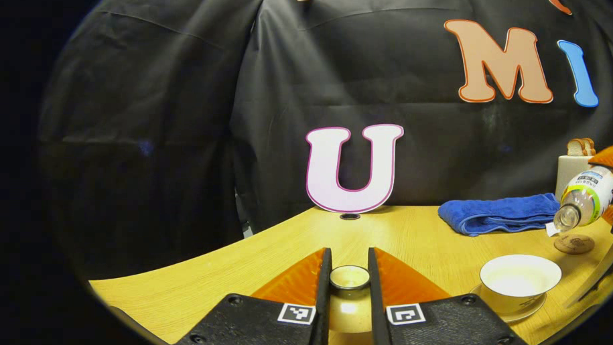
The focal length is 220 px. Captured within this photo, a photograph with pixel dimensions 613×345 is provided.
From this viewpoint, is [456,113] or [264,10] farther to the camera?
[264,10]

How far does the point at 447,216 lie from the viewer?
1.285ft

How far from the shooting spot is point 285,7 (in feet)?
2.585

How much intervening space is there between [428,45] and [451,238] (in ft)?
2.060

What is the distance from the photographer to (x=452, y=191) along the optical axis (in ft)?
1.694

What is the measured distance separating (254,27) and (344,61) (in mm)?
636

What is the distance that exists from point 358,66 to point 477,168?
0.536 metres

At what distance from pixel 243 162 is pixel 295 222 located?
0.481 m

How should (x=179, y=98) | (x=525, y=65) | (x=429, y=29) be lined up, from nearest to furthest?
(x=525, y=65) → (x=429, y=29) → (x=179, y=98)

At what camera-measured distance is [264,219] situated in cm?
88.1

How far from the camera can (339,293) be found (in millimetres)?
103

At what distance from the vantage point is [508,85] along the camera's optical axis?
0.350 metres

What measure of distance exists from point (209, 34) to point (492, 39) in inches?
43.95

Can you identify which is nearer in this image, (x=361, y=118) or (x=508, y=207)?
(x=508, y=207)

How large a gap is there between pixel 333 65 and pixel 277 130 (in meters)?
0.359

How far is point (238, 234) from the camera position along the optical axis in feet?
3.007

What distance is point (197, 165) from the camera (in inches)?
30.33

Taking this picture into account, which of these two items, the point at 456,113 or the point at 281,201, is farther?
the point at 281,201

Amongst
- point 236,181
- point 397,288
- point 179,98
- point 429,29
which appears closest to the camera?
point 397,288

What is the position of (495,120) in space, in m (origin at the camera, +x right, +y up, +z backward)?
(0.515, 0.155, -0.405)

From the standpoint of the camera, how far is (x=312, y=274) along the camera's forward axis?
0.382 feet

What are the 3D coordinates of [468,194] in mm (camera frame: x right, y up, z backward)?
(461, -86, -489)

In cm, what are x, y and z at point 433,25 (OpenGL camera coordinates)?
(37.9, 54.5, -44.4)
